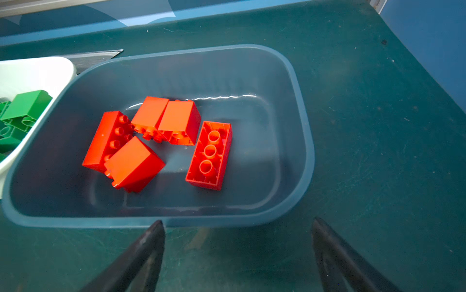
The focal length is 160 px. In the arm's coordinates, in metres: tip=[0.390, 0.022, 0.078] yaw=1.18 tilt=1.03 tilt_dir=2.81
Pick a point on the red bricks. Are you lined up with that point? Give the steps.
Red bricks: pixel (133, 164)
Where the gripper would land if lowered vertically: (232, 227)
Error right in the picture ≈ -0.100 m
Error up in the picture ≈ 0.055 m
Picture right, in the arm's axes = (cos(yaw), sin(yaw)) = (cos(1.18), sin(1.18)) = (0.381, 0.925)
Picture up, in the arm's axes = (-sin(yaw), cos(yaw)) = (-0.925, 0.381)
Move = error right × picture right + error up × picture up = -0.100 × (0.381, 0.925) + 0.055 × (-0.925, 0.381) = (-0.089, -0.072) m
Target = tip + move = (0.390, 0.022) + (-0.089, -0.072) = (0.301, -0.050) m
Distance to move = √((-0.089)² + (-0.072)²) = 0.114 m
Lined up (within 0.02 m)? 0.114 ≥ 0.02, so no
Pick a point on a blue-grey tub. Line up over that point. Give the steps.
Blue-grey tub: pixel (306, 151)
Where the gripper would land if lowered vertically: (232, 227)
Error right in the picture ≈ 0.052 m
Error up in the picture ≈ 0.043 m
Picture right, in the arm's axes = (cos(yaw), sin(yaw)) = (cos(1.18), sin(1.18)) = (0.381, 0.925)
Picture up, in the arm's axes = (-sin(yaw), cos(yaw)) = (-0.925, 0.381)
Move = error right × picture right + error up × picture up = 0.052 × (0.381, 0.925) + 0.043 × (-0.925, 0.381) = (-0.020, 0.064) m
Target = tip + move = (0.390, 0.022) + (-0.020, 0.064) = (0.370, 0.086) m
Distance to move = √((-0.020)² + 0.064²) = 0.067 m
Lined up already (within 0.02 m)? 0.067 ≥ 0.02, so no
